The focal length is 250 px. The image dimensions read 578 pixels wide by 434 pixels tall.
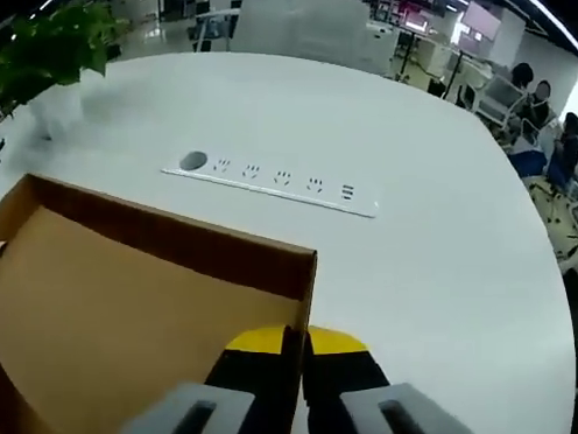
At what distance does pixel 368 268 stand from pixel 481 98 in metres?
2.608

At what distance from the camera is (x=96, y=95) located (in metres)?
0.492

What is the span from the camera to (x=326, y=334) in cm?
9.8

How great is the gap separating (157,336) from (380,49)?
120.17 inches

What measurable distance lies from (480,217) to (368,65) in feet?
9.074

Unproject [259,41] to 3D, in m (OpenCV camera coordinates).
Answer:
(-0.103, -0.617, 0.696)

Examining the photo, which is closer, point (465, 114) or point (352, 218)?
point (352, 218)

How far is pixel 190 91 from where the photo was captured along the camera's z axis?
1.525 ft

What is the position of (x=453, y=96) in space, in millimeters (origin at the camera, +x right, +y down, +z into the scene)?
(2312, -1691, 2553)

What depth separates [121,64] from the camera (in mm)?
683

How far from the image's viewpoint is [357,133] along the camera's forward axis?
395 millimetres

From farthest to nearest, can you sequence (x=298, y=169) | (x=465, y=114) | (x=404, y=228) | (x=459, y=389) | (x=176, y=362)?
(x=465, y=114) > (x=298, y=169) > (x=404, y=228) > (x=459, y=389) > (x=176, y=362)

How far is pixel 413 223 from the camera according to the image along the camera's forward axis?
11.06 inches

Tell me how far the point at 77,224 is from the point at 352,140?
40.5 cm

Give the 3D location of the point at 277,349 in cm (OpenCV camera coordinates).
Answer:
(-0.4, 5.1, 8.5)

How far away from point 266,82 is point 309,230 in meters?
0.419

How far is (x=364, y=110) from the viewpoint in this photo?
460mm

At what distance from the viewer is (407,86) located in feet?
2.082

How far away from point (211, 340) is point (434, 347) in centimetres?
20.3

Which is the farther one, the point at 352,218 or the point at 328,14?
the point at 328,14

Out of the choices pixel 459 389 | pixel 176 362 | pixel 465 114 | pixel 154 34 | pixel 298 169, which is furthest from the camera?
pixel 154 34

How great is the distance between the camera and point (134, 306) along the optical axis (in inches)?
5.97

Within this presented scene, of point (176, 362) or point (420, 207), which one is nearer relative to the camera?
point (176, 362)
